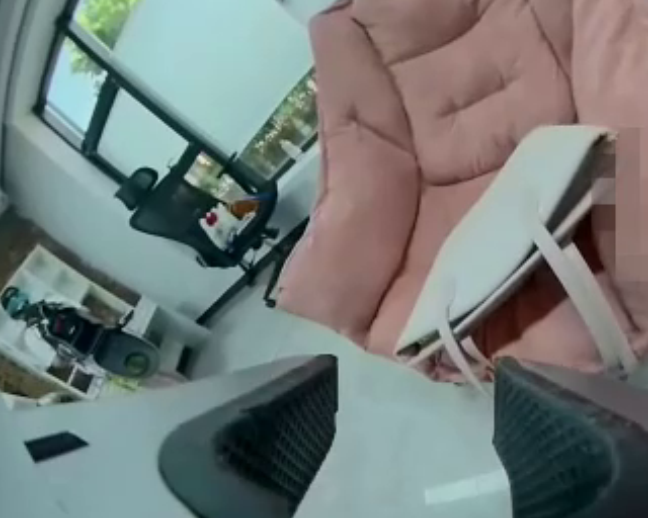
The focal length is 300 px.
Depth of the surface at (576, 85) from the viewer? ~25.5 centimetres
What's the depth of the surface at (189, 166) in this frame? ~239.4 centimetres
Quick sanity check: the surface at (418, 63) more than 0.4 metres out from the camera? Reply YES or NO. YES
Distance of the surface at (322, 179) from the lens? ~62.2 centimetres
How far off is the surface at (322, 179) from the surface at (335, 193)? ~6.2 centimetres
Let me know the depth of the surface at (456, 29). ~44.8 centimetres
